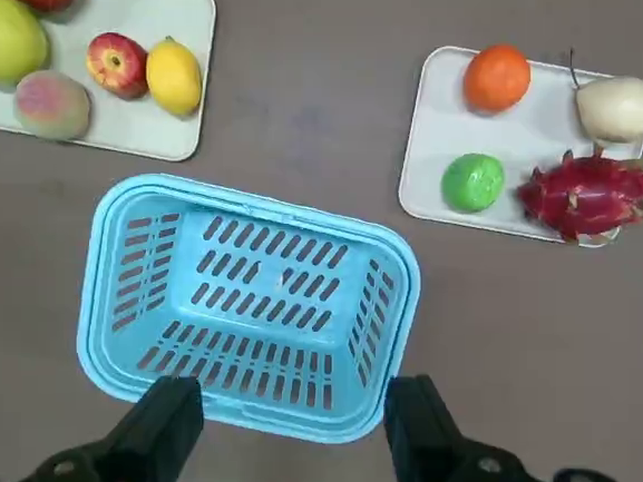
How far apart are the point at x=268, y=335 and the point at x=49, y=234 in real space, point to point?
about 33.1 centimeters
Give me the range from the camera to the point at x=268, y=335.
about 60.5 centimeters
distance camera the point at x=529, y=387
about 62.1 centimeters
If I'm looking through this camera, how far away is the point at x=49, y=234?
about 59.0 centimeters
Between the point at x=529, y=387 and the point at x=45, y=305, what's the distance?
about 70.7 centimeters
